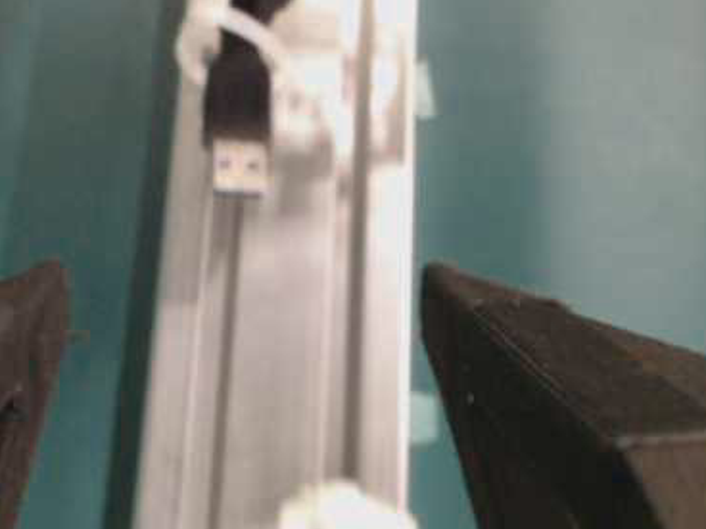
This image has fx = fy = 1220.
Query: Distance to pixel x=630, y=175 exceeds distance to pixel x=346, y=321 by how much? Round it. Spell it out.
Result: five centimetres
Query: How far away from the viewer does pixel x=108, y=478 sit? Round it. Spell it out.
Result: twenty-eight centimetres
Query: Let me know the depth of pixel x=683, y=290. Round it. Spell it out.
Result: thirty-two centimetres
